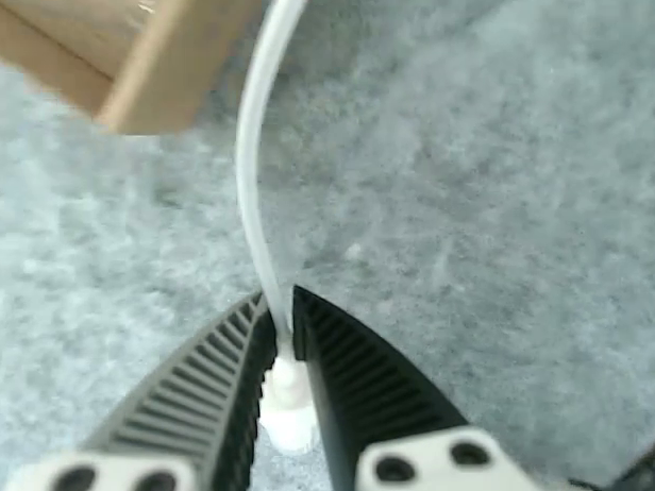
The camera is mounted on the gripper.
Quick one: depth of the grey carpeted counter at 501,201?
A. 168 millimeters
B. 246 millimeters
-> A
What is the depth value of the spot at pixel 378,436?
A. 82 millimeters
B. 58 millimeters
-> A
Is the spot at pixel 86,183 nearer than 420 millimeters to the camera or not?
A. No
B. Yes
-> B
How far is the grey carpeted counter at 501,201 away from the spot at pixel 621,456?
A. 353 millimeters
B. 203 millimeters
C. 117 millimeters
-> C
If you stretched a string from the spot at pixel 74,340 straight to the spot at pixel 86,183, how long would it be?
A. 67 millimeters
B. 204 millimeters
C. 117 millimeters
-> A
How far does the camera sit from the spot at pixel 537,426?
A. 69 millimeters
B. 136 millimeters
C. 97 millimeters
D. 191 millimeters
-> D
